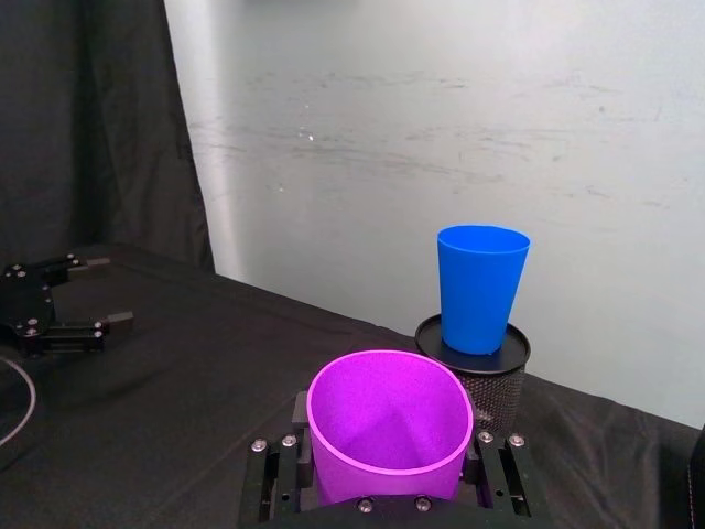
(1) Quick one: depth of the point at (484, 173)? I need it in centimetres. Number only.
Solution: 70.1
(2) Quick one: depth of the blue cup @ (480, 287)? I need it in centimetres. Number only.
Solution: 28.6
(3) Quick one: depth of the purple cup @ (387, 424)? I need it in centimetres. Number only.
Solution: 16.4
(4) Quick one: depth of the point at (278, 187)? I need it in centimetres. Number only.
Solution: 95.0
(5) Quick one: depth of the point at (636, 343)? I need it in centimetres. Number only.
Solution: 66.2
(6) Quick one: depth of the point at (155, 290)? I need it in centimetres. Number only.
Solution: 62.9
